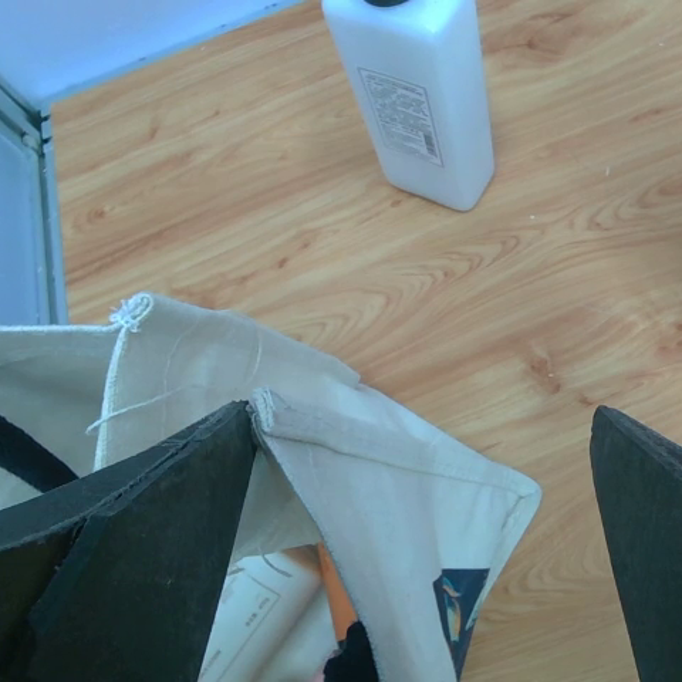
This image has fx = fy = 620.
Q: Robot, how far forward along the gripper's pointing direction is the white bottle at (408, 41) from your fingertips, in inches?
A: 9.4 inches or so.
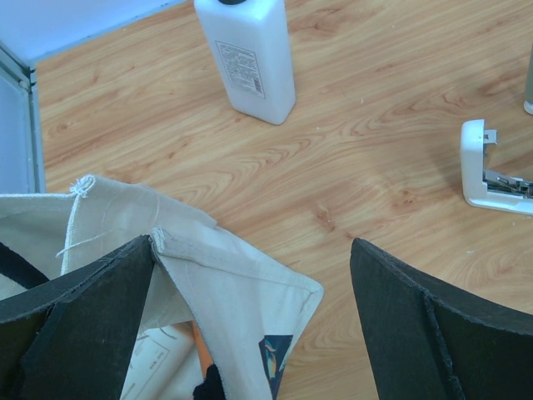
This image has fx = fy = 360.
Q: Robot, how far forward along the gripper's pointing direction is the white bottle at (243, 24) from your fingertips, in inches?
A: 9.3 inches or so.
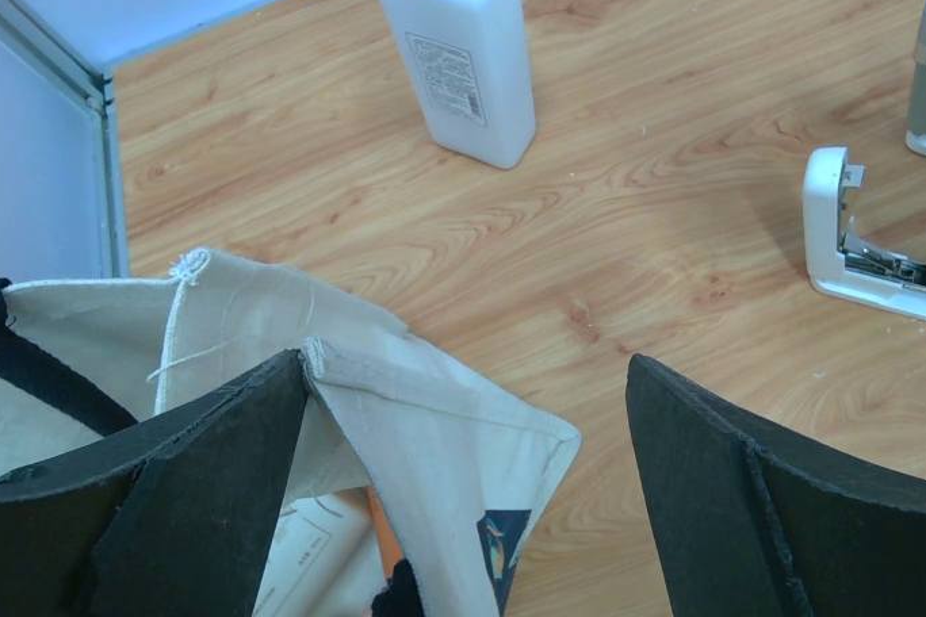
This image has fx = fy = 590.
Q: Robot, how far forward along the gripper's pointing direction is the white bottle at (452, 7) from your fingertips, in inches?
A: 9.4 inches or so.
